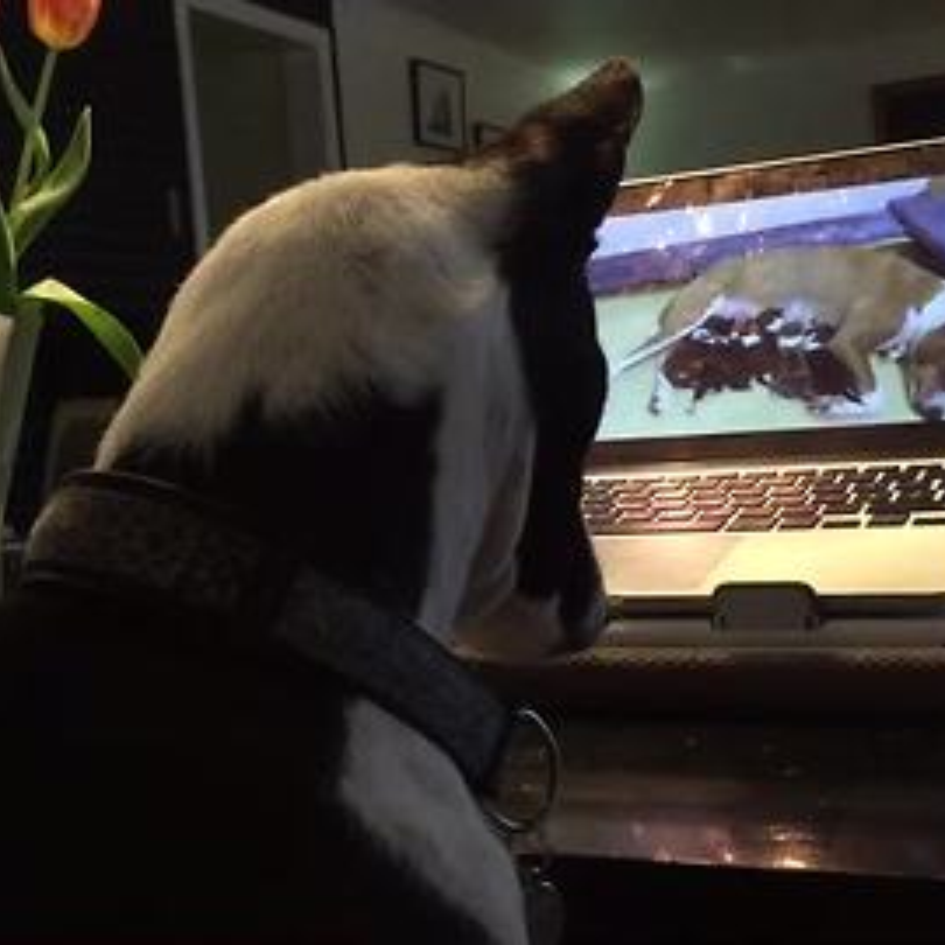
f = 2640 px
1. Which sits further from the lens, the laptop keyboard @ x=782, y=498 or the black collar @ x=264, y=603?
The laptop keyboard
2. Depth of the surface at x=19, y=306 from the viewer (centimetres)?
147 centimeters
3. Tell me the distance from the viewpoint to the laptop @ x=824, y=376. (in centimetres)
153 centimeters
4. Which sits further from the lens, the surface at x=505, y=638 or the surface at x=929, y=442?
The surface at x=929, y=442
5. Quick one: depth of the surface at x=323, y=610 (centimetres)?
106 centimeters
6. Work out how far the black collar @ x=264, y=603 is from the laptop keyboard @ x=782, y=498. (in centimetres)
45 centimeters
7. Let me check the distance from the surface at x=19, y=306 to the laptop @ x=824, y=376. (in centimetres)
46 centimeters
